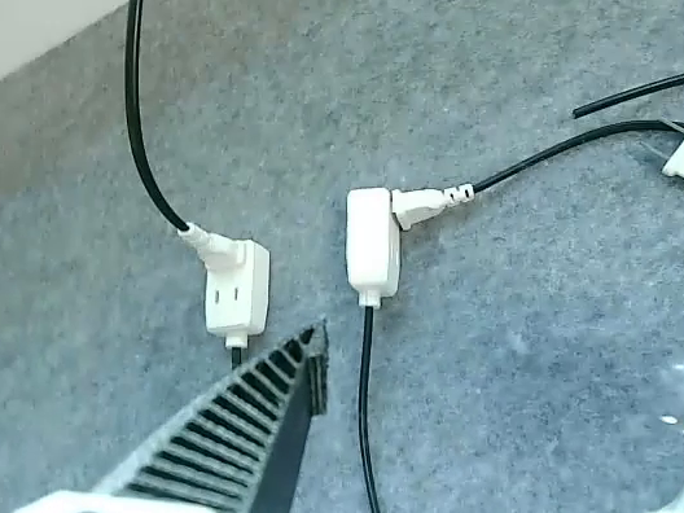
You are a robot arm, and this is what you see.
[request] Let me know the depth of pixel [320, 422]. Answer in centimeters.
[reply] 28.2cm
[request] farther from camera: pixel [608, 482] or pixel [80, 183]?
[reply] pixel [80, 183]
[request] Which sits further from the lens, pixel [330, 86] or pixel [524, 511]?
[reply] pixel [330, 86]
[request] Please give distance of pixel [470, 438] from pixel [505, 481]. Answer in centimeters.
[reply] 2.1cm
